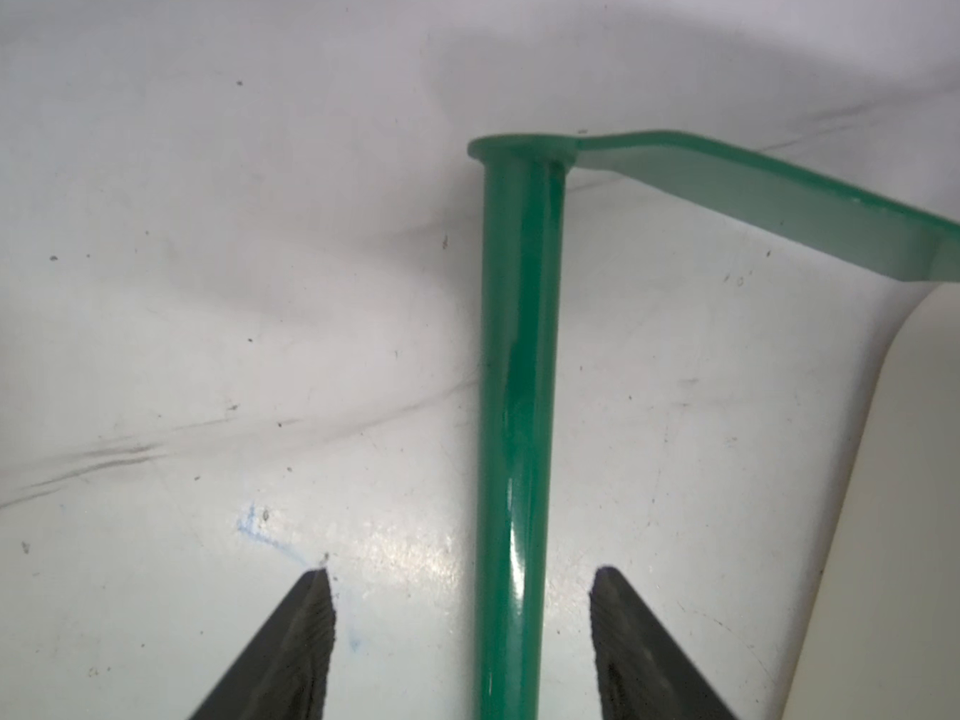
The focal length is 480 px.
The gripper's remaining advance to be level with the green shaft seen at (527, 183) is sixty-nine millimetres.
For the fingers to line up with the green shaft seen at (527, 183), the hand should shift twenty-three millimetres right.
Seen from the wrist camera, the green shaft seen at (527, 183) sits off the gripper axis vertically, at sixty millimetres up.
